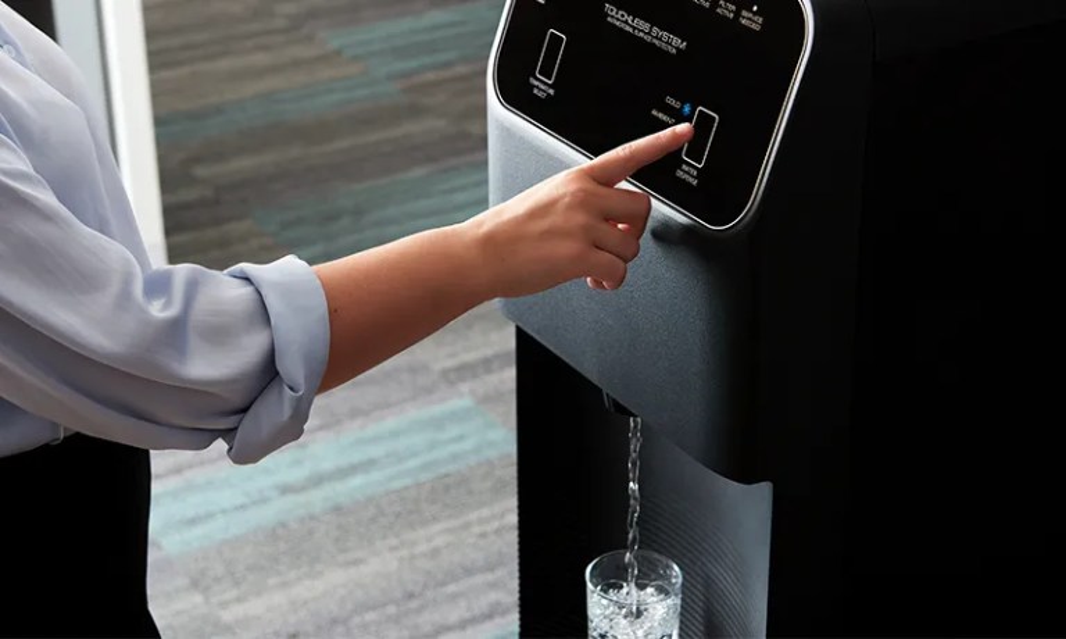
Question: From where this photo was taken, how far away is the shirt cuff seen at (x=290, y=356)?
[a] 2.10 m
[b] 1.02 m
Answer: [a] 2.10 m

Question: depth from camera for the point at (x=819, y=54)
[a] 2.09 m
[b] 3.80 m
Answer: [a] 2.09 m

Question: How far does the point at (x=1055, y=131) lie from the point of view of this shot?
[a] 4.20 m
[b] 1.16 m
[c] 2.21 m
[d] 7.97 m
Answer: [c] 2.21 m

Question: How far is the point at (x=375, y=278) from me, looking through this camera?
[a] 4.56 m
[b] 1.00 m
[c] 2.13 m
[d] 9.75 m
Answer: [c] 2.13 m

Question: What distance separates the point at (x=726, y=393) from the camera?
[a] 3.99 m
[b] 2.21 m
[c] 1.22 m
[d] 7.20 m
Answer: [b] 2.21 m

